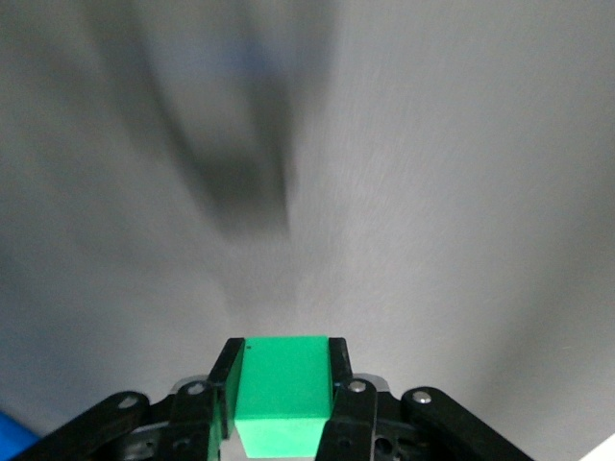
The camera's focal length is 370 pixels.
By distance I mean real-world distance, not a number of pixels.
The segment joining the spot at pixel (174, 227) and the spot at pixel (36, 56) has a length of 0.092 metres.
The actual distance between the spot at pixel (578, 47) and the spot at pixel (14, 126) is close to 0.239 metres.
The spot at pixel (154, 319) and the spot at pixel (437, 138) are 0.204 metres apart.
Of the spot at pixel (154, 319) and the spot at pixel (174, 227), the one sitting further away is the spot at pixel (154, 319).
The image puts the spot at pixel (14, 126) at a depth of 0.158 metres.
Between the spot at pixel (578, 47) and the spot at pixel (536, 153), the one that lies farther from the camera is the spot at pixel (536, 153).
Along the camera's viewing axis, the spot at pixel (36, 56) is 0.141 metres out.
